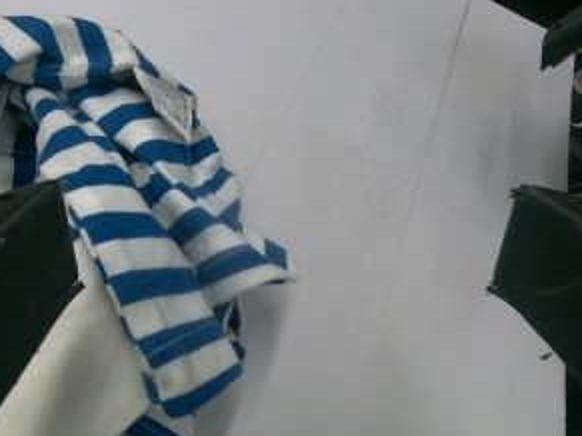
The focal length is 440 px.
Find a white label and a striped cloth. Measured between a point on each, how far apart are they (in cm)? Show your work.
White label: at (173, 103), depth ≈ 17.0 cm
Striped cloth: at (43, 101), depth ≈ 15.1 cm
Gap in the image plane ≈ 4.2 cm
Depth gap = 17.0 - 15.1 = 1.9 cm
Distance = sqrt(gap in the image plane^2 + depth gap^2) = sqrt(4.2^2 + 1.9^2) = 4.6 cm
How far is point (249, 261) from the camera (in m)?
0.144
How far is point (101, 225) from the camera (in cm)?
12.3
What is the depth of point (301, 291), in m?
0.212
